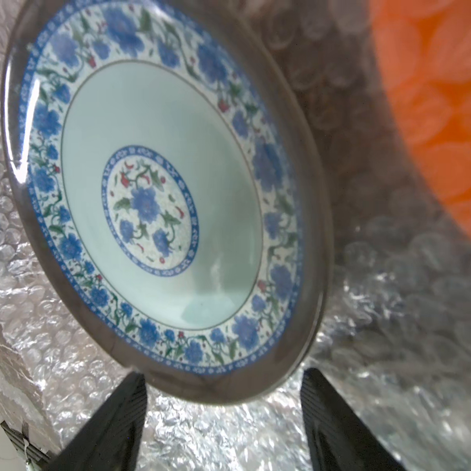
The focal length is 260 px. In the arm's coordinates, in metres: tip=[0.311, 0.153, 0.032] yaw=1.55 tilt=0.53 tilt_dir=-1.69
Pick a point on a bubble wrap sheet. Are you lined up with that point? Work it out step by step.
Bubble wrap sheet: pixel (466, 371)
Spot straight below the gripper: (239, 359)
Error right in the image: about 0.066 m
Error up in the image: about 0.021 m (measured in the arm's xy plane; from this camera angle, the point appears below the landing spot)
Image right, in the arm's axes = (cos(yaw), sin(yaw)) = (cos(1.55), sin(1.55)) = (0.021, 1.000)
Image up, in the arm's axes = (-sin(yaw), cos(yaw)) = (-1.000, 0.021)
Move = error right * image right + error up * image up = 0.066 * (0.021, 1.000) + 0.021 * (-1.000, 0.021) = (-0.020, 0.066) m
Goal = tip + move = (0.311, 0.153) + (-0.020, 0.066) = (0.291, 0.219) m
Length of the move = sqrt((-0.020)^2 + 0.066^2) = 0.069 m
Lined up (within 0.02 m)? 0.069 >= 0.02, so no
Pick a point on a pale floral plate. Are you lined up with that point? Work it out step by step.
Pale floral plate: pixel (168, 188)
Spot straight below the gripper: (239, 359)
Error right in the image: about -0.037 m
Error up in the image: about 0.058 m
Image right, in the arm's axes = (cos(yaw), sin(yaw)) = (cos(1.55), sin(1.55)) = (0.021, 1.000)
Image up, in the arm's axes = (-sin(yaw), cos(yaw)) = (-1.000, 0.021)
Move = error right * image right + error up * image up = -0.037 * (0.021, 1.000) + 0.058 * (-1.000, 0.021) = (-0.059, -0.036) m
Goal = tip + move = (0.311, 0.153) + (-0.059, -0.036) = (0.252, 0.117) m
Length of the move = sqrt((-0.059)^2 + (-0.036)^2) = 0.069 m
Lined up (within 0.02 m)? 0.069 >= 0.02, so no
